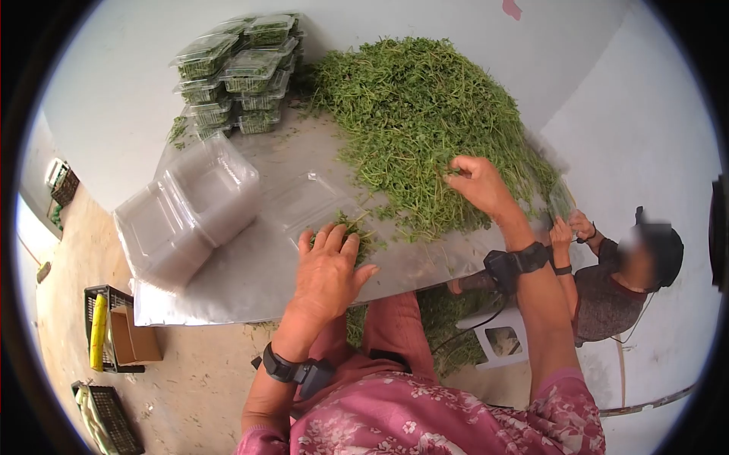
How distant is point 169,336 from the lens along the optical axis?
2.702ft

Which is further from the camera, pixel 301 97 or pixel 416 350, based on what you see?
pixel 301 97

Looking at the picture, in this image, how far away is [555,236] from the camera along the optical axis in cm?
57.2

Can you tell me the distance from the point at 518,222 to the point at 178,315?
548mm

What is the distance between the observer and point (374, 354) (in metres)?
0.493

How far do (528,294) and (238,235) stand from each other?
492 millimetres

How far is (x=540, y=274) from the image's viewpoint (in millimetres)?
271

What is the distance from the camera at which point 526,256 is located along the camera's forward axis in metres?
0.274

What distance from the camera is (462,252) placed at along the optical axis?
0.472m

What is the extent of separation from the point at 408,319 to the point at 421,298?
681mm

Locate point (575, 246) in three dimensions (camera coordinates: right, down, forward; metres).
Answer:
(1.546, 0.095, 1.278)

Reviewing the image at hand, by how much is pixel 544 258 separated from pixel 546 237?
0.460 m

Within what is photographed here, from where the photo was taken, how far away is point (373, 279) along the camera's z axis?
1.312ft

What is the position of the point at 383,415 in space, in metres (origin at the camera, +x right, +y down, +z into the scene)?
(0.014, 0.235, 0.234)

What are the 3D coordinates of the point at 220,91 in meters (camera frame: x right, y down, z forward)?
(-0.313, -0.294, 0.335)

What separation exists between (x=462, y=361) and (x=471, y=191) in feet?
3.869

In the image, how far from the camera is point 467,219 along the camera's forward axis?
0.503 meters

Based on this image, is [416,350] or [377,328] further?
[377,328]

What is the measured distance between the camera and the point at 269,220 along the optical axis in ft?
1.295

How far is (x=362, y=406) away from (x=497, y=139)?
811mm
